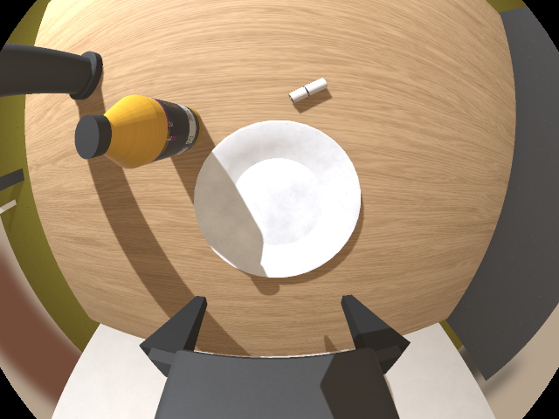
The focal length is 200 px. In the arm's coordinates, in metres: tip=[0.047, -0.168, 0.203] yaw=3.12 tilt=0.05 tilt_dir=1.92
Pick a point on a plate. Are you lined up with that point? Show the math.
Plate: pixel (277, 198)
Spot straight below the gripper: (271, 197)
Gap right in the picture ≈ 0.009 m
Gap up in the picture ≈ -0.002 m
Picture right, in the arm's axes = (cos(yaw), sin(yaw)) = (cos(3.12), sin(3.12)) = (-1.000, 0.022)
Picture up, in the arm's axes = (-sin(yaw), cos(yaw)) = (-0.022, -1.000)
Move = gap right × picture right + gap up × picture up = 0.009 × (-1.000, 0.022) + (-0.002) × (-0.022, -1.000) = (-0.009, 0.002) m
Goal = tip + move = (0.047, -0.168) + (-0.009, 0.002) = (0.038, -0.166) m
Length of the move = √((-0.009)² + 0.002²) = 0.009 m
Lined up (within 0.02 m)? 0.009 < 0.02, so yes
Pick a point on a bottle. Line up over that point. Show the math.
Bottle: pixel (139, 132)
Spot straight below the gripper: (271, 197)
Gap right in the picture ≈ -0.100 m
Gap up in the picture ≈ 0.096 m
Picture right, in the arm's axes = (cos(yaw), sin(yaw)) = (cos(3.12), sin(3.12)) = (-1.000, 0.022)
Picture up, in the arm's axes = (-sin(yaw), cos(yaw)) = (-0.022, -1.000)
Move = gap right × picture right + gap up × picture up = -0.100 × (-1.000, 0.022) + 0.096 × (-0.022, -1.000) = (0.098, -0.098) m
Goal = tip + move = (0.047, -0.168) + (0.098, -0.098) = (0.145, -0.266) m
Length of the move = √(0.098² + (-0.098)²) = 0.139 m
Lined up before the move (within 0.02 m)? 0.139 ≥ 0.02, so no
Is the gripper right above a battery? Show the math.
Battery: pixel (307, 90)
Spot straight below the gripper: (271, 197)
Gap right in the picture ≈ 0.045 m
Gap up in the picture ≈ 0.143 m
Picture right, in the arm's axes = (cos(yaw), sin(yaw)) = (cos(3.12), sin(3.12)) = (-1.000, 0.022)
Picture up, in the arm's axes = (-sin(yaw), cos(yaw)) = (-0.022, -1.000)
Move = gap right × picture right + gap up × picture up = 0.045 × (-1.000, 0.022) + 0.143 × (-0.022, -1.000) = (-0.048, -0.142) m
Goal = tip + move = (0.047, -0.168) + (-0.048, -0.142) = (-0.001, -0.310) m
Length of the move = √((-0.048)² + (-0.142)²) = 0.150 m
Lined up (within 0.02 m)? 0.150 ≥ 0.02, so no
